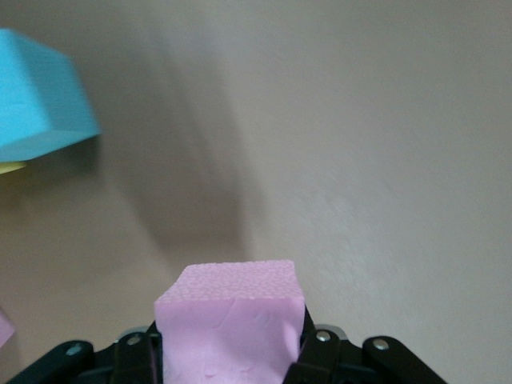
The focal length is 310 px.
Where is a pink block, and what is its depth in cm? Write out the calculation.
Location: (230, 318)
Opposite edges: (158, 327), (302, 321)
Apparent size = sqrt((302 - 158)**2 + (327 - 321)**2) = 144 px
True size ~ 5.6 cm
Depth = focal length * true size / apparent size = 310 * 5.6 / 144 = 12.1 cm
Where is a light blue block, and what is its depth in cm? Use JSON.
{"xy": [46, 116], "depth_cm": 18.1}
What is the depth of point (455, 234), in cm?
24.9
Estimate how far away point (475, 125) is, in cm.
23.6
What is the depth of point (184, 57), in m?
0.22
